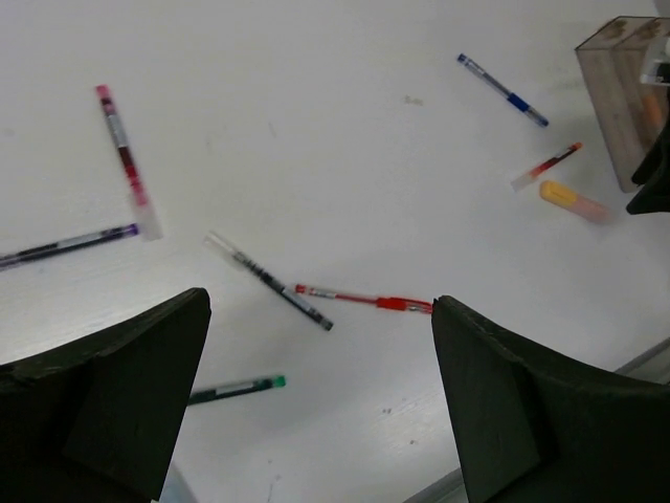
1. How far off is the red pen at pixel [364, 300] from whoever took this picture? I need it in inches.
15.9 in
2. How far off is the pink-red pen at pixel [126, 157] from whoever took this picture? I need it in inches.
13.8 in
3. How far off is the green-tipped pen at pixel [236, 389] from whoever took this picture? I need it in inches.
13.6 in
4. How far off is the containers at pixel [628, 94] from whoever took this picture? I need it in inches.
24.3 in
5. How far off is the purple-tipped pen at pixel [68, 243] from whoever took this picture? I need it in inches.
12.7 in
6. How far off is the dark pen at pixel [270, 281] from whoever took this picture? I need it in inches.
14.7 in
